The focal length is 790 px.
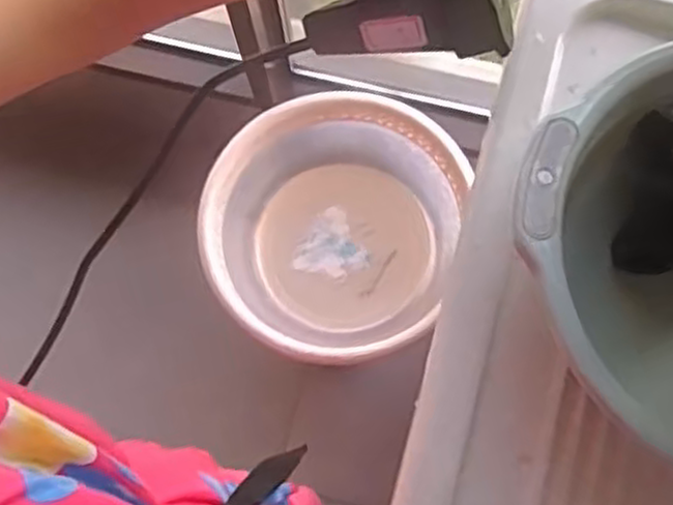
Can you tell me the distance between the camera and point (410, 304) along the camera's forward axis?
113.3cm

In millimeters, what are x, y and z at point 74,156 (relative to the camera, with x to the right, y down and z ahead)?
(-440, -161, 1332)

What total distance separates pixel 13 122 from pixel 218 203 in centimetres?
43.7

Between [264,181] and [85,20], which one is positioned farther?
[264,181]

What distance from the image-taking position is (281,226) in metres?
1.172

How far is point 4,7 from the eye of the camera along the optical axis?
241 mm

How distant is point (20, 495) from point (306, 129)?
3.048ft

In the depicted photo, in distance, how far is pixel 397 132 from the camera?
110.7cm

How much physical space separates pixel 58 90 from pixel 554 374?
944 mm

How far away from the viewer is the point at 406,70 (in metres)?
1.173

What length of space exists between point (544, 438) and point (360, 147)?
24.99 inches

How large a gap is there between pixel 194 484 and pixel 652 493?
1.099 ft

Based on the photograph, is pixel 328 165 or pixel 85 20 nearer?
pixel 85 20

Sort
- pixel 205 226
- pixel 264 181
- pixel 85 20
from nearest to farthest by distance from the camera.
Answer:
pixel 85 20 → pixel 205 226 → pixel 264 181

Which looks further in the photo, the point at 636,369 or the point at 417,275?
the point at 417,275

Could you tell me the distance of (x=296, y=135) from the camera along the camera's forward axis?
3.691ft

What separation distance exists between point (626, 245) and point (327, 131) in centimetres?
61.7

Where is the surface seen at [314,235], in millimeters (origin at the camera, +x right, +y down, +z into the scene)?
(-33, -25, 1167)

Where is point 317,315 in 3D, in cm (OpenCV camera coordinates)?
(-2.8, 9.0, 113.9)

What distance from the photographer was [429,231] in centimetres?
116.2

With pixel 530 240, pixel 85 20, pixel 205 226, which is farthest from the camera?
pixel 205 226

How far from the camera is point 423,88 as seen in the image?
1167 millimetres

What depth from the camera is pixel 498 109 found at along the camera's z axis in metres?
0.663
